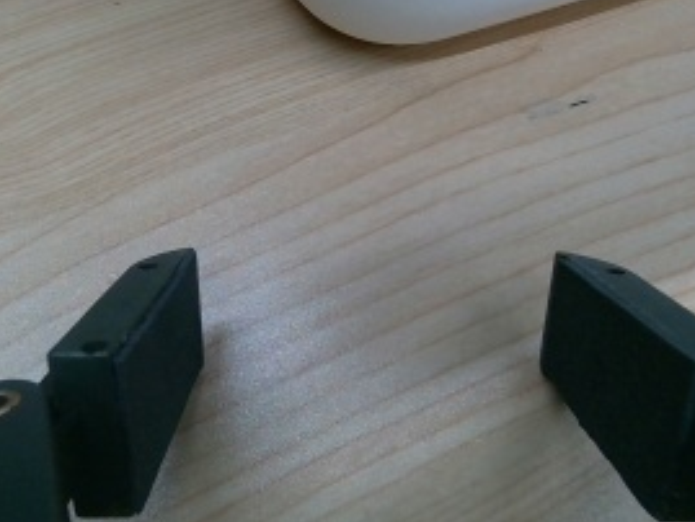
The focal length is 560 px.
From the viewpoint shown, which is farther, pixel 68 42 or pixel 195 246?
pixel 68 42

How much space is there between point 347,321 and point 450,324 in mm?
20

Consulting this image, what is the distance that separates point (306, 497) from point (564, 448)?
0.05 meters

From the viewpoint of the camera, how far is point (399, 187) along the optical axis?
0.13 m

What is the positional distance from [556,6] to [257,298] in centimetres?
10.9

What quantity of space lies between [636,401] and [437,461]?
3.9cm

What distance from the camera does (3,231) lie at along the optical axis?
116 millimetres

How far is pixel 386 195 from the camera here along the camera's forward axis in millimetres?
126

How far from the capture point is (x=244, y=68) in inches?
5.64

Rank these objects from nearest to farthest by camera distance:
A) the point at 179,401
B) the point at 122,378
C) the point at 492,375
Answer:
the point at 122,378
the point at 179,401
the point at 492,375

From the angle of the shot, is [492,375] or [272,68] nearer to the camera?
[492,375]

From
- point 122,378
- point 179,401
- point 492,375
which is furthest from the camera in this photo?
point 492,375

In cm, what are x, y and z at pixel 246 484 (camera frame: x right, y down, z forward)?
(-1.7, 3.8, 9.6)

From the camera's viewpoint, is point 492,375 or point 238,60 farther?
point 238,60

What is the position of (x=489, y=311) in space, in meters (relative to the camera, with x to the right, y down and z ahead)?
(0.028, 0.010, 0.114)

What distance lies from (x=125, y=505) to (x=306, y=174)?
8.1 cm

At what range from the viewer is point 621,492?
9.8 centimetres

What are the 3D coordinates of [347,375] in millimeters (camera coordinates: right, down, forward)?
(0, 22, 106)

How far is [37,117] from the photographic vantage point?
13.2 centimetres

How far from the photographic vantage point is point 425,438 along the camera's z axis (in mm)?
101

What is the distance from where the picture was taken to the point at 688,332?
2.59 inches

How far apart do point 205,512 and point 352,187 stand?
2.85 inches

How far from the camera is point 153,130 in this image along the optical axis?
132 millimetres
